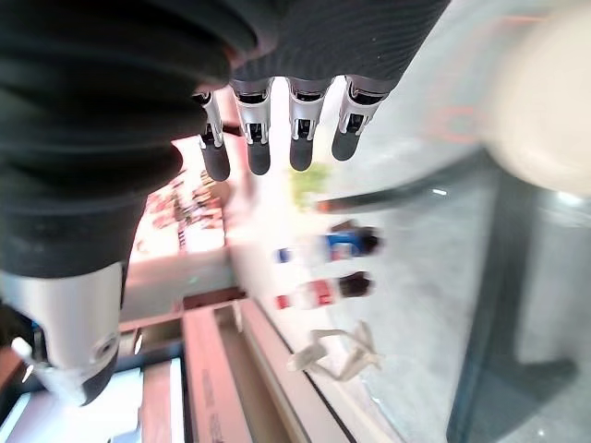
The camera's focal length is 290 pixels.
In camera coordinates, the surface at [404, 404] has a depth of 26.3 inches.
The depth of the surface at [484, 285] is 18.4 inches.
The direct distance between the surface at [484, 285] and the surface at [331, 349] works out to 14.8 inches.
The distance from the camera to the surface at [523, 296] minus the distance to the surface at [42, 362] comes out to 12.5 inches.
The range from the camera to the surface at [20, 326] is 3.2 inches.
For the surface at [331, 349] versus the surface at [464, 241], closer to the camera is the surface at [464, 241].
